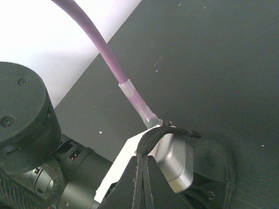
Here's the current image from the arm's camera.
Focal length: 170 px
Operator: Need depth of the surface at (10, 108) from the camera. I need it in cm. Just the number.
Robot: 10.1
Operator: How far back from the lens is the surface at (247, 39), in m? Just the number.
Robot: 0.323
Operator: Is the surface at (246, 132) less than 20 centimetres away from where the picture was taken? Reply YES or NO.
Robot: NO
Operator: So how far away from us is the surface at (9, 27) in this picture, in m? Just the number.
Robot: 0.478
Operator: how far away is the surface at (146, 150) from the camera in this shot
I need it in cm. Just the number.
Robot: 9.5
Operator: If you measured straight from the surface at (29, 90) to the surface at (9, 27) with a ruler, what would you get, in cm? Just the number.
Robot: 51.6
